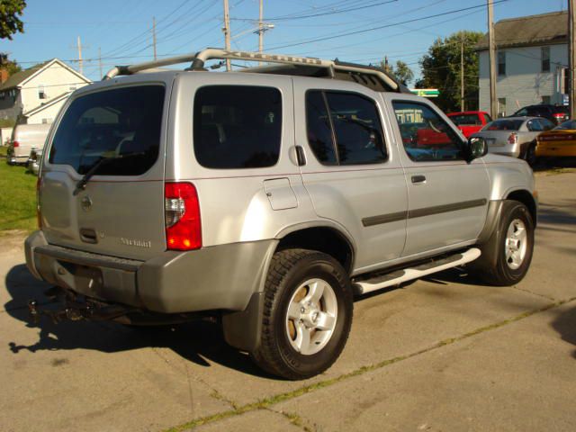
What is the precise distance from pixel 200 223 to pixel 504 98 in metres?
50.8

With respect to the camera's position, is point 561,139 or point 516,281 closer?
point 516,281

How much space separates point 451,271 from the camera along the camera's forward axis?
6934 mm

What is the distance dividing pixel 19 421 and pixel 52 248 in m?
1.19

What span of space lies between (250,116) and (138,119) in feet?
2.31

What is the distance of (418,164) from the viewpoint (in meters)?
5.04

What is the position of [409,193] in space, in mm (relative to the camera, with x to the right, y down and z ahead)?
(963, -181, 4875)

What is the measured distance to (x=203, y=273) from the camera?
3559 millimetres

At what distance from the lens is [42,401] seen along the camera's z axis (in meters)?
3.89

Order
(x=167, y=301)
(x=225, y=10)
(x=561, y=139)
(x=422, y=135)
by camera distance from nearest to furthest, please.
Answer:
(x=167, y=301), (x=422, y=135), (x=561, y=139), (x=225, y=10)

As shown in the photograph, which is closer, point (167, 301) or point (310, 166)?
point (167, 301)

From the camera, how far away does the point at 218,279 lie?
3607mm

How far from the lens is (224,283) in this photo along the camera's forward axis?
3.63 m

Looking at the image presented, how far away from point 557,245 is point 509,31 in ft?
153

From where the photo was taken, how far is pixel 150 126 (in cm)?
370

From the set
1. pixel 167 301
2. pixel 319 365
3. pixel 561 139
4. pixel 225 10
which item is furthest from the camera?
pixel 225 10

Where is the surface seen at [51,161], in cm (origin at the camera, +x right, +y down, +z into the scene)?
(-172, -40, 450)

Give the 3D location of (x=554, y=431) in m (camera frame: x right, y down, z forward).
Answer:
(1.45, 1.17, 3.36)

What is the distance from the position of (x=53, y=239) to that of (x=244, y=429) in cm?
199

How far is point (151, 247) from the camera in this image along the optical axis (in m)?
3.62

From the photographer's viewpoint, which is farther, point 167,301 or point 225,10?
point 225,10

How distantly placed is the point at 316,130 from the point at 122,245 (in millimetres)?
1536

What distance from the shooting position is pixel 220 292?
3625 millimetres
